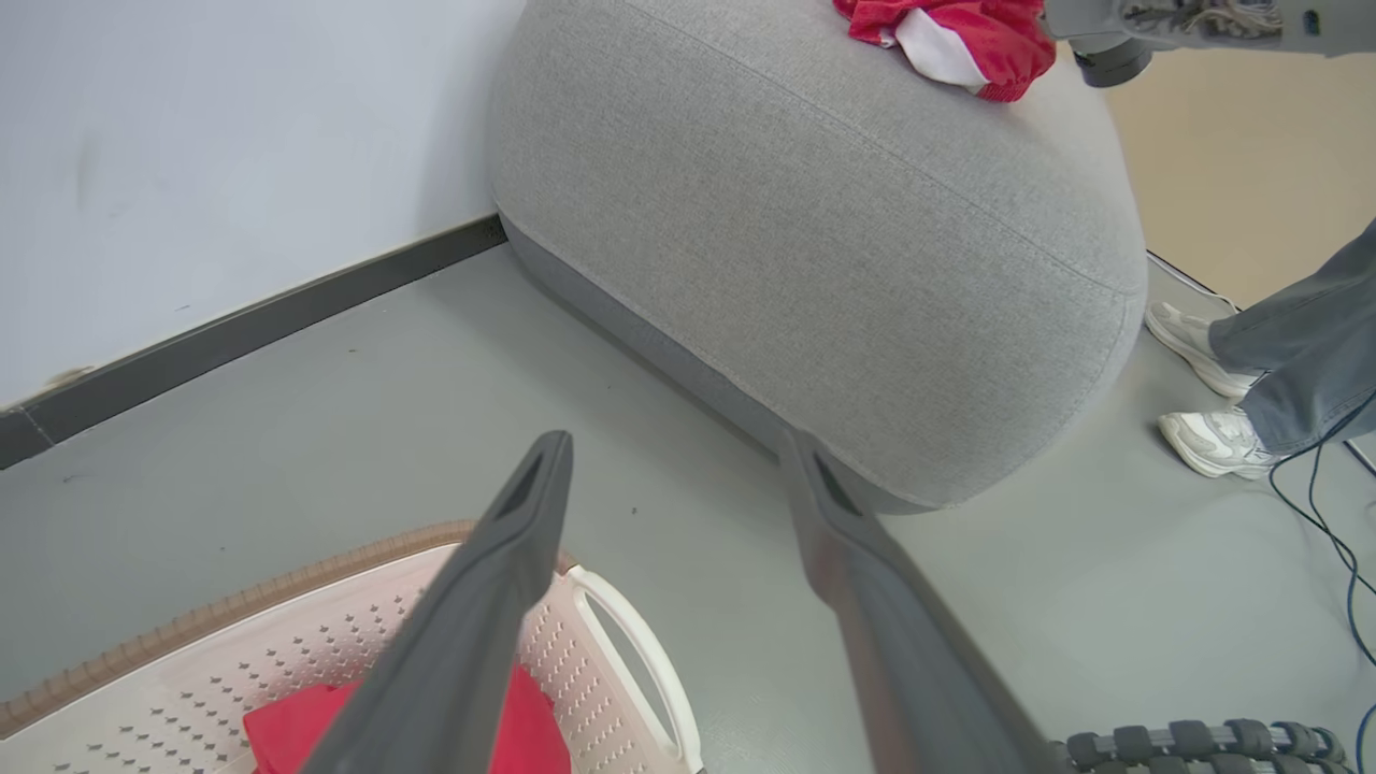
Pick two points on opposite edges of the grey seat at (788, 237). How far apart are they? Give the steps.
Actual size ~ 53.0 cm
Endpoints: (492, 159), (1136, 329)
Size in the image = sqrt((1136 - 492)**2 + (329 - 159)**2) = 666 px
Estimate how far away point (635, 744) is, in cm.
25.9
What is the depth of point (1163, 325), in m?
1.132
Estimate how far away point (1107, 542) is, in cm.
66.3
